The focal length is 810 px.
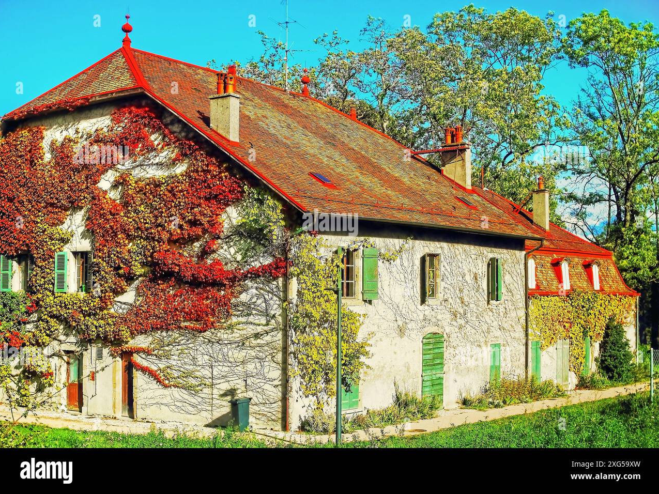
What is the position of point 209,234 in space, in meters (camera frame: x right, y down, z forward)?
(-2.88, -0.29, 19.25)

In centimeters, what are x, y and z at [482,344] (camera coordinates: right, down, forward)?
(463, 295, 2437)

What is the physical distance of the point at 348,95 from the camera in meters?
42.1

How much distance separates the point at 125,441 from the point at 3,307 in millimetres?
8494

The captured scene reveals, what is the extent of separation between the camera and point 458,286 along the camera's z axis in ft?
76.7

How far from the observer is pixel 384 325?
2048 centimetres

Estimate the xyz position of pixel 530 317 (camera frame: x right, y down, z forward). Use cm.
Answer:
(669, 234, 2685)

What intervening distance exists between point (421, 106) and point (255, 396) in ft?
85.4

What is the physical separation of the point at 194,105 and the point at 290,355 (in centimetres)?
748

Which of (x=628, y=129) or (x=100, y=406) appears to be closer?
(x=100, y=406)

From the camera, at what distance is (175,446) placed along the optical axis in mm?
14667

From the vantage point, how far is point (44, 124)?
73.9ft

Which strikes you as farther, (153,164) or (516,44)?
(516,44)

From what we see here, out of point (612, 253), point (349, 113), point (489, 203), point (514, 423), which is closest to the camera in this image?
point (514, 423)

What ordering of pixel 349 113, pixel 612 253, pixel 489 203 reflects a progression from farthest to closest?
pixel 349 113 > pixel 612 253 > pixel 489 203

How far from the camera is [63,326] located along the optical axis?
70.0ft

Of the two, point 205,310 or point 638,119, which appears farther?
point 638,119

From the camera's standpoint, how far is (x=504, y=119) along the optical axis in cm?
3877

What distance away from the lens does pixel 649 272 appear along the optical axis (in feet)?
125

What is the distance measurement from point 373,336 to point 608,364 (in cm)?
1373

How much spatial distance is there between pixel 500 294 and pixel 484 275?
88 cm

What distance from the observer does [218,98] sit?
20.1 meters

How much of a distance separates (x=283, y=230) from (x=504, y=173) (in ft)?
75.6
